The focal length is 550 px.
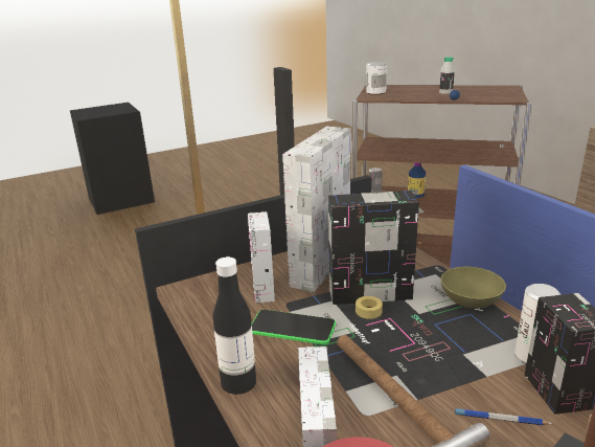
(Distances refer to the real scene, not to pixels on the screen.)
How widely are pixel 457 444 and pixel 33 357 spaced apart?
2.24m

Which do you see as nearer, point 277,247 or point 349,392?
point 349,392

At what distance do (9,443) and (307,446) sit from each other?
5.598ft

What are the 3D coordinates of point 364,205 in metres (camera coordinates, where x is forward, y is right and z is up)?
(1.028, 0.125, 0.033)

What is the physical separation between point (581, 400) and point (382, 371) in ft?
0.97

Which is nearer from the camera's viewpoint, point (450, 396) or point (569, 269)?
point (450, 396)

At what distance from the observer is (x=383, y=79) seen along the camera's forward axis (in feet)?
6.70

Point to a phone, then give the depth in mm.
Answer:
(293, 327), 1038 mm

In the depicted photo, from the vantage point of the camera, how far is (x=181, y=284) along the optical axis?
3.979 feet

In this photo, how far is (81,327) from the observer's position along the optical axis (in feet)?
8.72

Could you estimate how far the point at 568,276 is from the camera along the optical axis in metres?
1.28

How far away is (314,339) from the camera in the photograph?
3.285ft

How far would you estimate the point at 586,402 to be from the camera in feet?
2.71

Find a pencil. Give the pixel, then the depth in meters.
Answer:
(501, 417), 0.819 meters

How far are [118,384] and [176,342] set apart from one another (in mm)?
1087

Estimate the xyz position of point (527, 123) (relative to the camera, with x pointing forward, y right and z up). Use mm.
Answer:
(1872, 775, 338)

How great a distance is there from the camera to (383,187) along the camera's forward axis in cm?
239.0

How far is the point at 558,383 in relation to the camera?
0.81 metres

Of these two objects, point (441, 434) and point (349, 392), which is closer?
point (441, 434)

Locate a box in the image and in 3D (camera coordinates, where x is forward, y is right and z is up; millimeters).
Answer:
(261, 256), at (1089, -71, -67)
